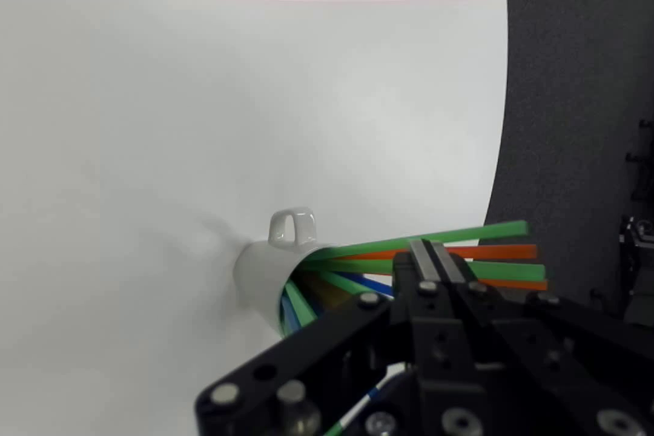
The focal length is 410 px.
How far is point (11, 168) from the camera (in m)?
0.284
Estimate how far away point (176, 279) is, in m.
0.363
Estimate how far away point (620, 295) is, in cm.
326.7
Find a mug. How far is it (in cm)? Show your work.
Pixel: (269, 258)
Opposite edges: (251, 307), (306, 207)
Size in the image = √((306 − 251)² + (307 − 207)²) = 114 px
Actual size ≈ 10.0 cm
Depth = focal length × actual size ÷ size in the image = 410 × 10.0 ÷ 114 = 36.0 cm
